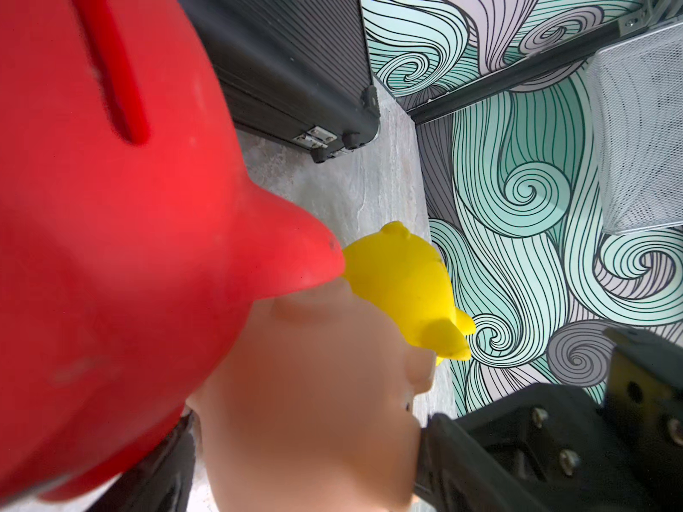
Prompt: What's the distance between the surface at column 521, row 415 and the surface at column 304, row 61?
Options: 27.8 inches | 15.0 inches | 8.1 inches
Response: 8.1 inches

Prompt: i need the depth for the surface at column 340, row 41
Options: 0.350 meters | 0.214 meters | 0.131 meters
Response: 0.214 meters

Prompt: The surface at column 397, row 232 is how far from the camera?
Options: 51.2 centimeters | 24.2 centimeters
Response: 24.2 centimeters

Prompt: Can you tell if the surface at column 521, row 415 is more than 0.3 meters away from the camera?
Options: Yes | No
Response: No

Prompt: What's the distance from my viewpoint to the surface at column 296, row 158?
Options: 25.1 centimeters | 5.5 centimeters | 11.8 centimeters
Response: 25.1 centimeters

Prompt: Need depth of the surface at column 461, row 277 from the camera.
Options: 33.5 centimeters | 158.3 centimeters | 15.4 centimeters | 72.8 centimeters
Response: 72.8 centimeters

